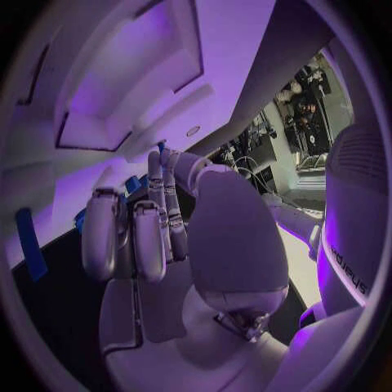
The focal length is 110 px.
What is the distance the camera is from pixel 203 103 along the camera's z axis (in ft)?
0.34

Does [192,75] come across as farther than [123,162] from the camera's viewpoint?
No

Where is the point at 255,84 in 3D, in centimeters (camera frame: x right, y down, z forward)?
(9.3, -13.3, 11.5)

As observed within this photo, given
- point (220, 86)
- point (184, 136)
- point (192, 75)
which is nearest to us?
point (192, 75)

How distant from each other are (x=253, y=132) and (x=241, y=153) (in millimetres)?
956

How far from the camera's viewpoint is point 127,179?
0.529 ft

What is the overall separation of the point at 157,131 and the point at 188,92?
4.2 cm

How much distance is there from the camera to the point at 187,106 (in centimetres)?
8.9

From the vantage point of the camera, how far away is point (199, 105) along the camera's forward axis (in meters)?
0.10

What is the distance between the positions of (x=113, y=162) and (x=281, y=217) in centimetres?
55.8

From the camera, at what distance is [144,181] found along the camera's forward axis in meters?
0.20

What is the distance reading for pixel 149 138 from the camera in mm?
105

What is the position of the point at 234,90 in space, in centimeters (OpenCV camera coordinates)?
(5.3, -10.7, 10.8)

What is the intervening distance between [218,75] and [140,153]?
0.11m

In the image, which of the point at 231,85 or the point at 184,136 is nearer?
the point at 231,85

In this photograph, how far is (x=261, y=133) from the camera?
1292mm

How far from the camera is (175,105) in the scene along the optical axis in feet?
0.28

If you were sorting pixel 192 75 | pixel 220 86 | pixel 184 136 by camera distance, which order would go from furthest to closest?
pixel 184 136 → pixel 220 86 → pixel 192 75

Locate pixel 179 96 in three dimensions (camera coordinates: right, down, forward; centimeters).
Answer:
(-1.1, -6.7, 7.9)

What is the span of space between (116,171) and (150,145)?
0.05 m

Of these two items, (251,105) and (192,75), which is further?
(251,105)

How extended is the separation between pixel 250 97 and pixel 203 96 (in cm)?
13.2

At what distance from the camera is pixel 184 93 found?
77 mm
